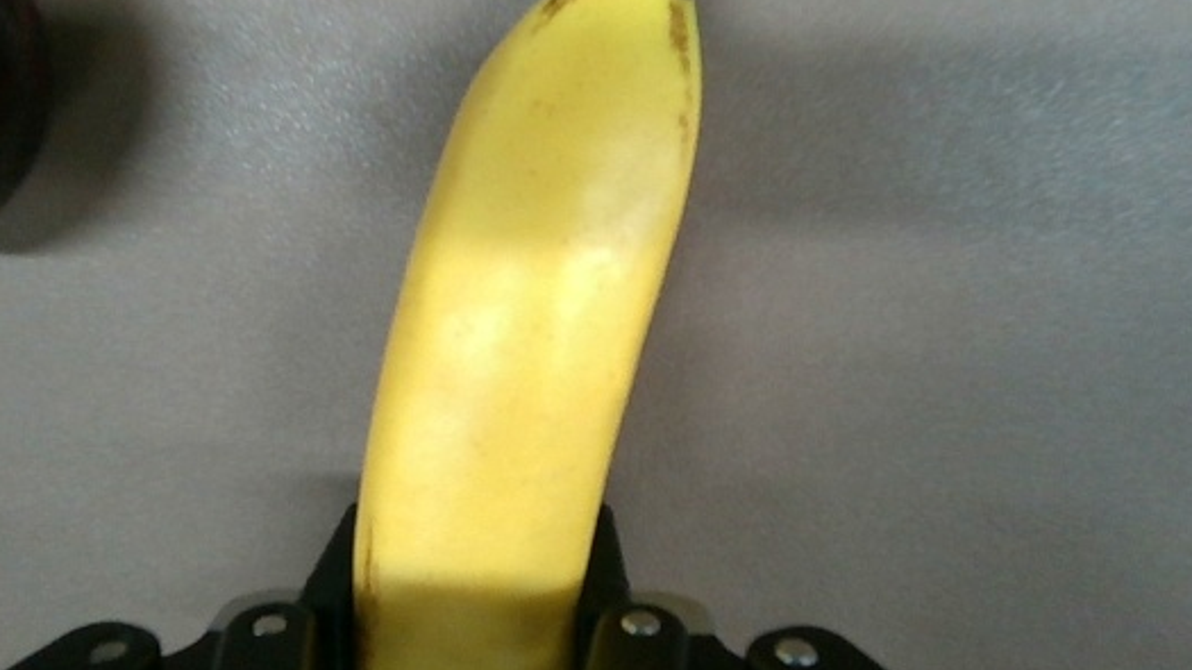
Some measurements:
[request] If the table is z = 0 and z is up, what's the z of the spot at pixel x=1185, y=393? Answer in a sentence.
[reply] It's 0.0cm up.
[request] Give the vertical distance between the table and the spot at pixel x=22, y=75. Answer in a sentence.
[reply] Its height is 2.9cm.
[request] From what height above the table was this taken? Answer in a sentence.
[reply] It's 15.4cm up.
